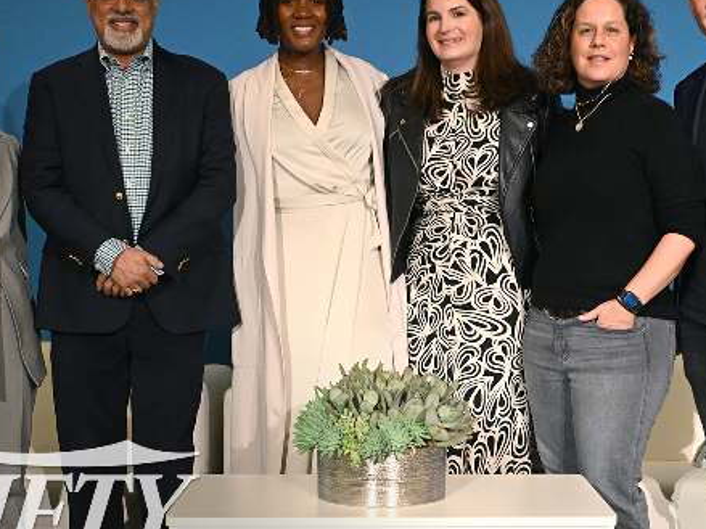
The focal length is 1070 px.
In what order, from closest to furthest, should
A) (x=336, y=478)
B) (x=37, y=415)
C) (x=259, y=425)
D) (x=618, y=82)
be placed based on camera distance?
(x=336, y=478) → (x=618, y=82) → (x=259, y=425) → (x=37, y=415)

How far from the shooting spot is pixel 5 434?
10.2 ft

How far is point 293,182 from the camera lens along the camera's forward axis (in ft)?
10.3

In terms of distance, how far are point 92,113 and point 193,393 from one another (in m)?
0.84

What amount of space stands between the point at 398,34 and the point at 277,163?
1303 millimetres

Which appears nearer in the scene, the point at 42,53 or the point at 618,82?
the point at 618,82

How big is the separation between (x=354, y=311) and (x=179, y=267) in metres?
0.52

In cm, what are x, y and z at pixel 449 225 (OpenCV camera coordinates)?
(26, -11, 292)

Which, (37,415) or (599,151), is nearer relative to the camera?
(599,151)

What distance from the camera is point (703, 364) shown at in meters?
2.78

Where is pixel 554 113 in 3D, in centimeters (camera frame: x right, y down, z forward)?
(56, -42, 296)

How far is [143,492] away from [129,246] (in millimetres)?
734

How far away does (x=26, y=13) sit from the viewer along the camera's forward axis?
423 centimetres

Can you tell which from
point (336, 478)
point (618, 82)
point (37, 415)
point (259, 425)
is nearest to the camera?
point (336, 478)

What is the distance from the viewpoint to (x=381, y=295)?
311 centimetres

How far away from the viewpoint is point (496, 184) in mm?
2890

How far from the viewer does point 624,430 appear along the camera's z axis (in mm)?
2599

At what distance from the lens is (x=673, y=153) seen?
258 cm

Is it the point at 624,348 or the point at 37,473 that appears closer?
the point at 624,348

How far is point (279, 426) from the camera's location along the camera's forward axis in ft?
10.4

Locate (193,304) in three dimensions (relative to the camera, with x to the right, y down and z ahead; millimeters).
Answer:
(-445, 112, 3008)

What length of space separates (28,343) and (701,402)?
190cm

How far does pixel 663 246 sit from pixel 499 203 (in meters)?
0.50
